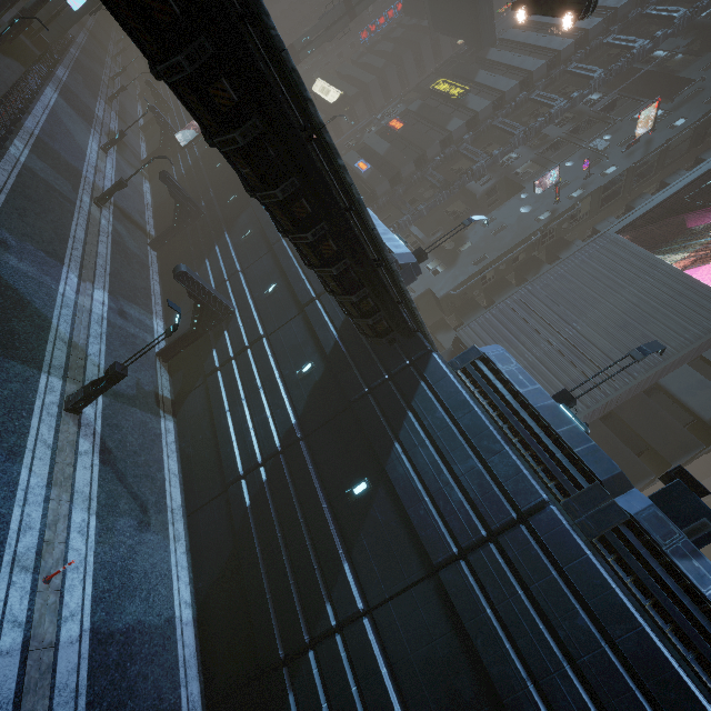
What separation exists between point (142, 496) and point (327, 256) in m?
11.3

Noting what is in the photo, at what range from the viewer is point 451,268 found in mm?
30500

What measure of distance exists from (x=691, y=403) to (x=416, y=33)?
60.2 m

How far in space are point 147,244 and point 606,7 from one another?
153 feet

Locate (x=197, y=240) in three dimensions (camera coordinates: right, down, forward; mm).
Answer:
(-11182, -8121, 25109)

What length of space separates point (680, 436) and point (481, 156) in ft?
88.4

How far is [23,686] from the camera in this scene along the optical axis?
780 centimetres

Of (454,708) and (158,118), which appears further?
(158,118)

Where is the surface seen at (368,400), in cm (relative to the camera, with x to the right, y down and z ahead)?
(47, 166, 1314)

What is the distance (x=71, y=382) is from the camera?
1356cm

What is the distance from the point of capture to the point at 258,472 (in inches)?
540

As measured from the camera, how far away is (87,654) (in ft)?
29.8

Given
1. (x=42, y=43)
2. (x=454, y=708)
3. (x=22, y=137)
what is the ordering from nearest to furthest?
1. (x=454, y=708)
2. (x=22, y=137)
3. (x=42, y=43)

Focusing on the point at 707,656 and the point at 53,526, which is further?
the point at 53,526

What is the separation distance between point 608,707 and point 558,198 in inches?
1230

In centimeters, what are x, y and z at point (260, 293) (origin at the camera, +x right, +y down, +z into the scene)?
(-518, -336, 1938)

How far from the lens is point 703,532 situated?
987 cm

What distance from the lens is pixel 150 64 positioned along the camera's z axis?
22.4ft

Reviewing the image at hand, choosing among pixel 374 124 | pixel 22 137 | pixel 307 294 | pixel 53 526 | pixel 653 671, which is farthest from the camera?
pixel 374 124

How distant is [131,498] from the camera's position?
12852 mm

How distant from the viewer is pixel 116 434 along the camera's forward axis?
1392 centimetres

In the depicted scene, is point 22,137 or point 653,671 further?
point 22,137

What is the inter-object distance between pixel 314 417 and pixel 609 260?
22256 millimetres
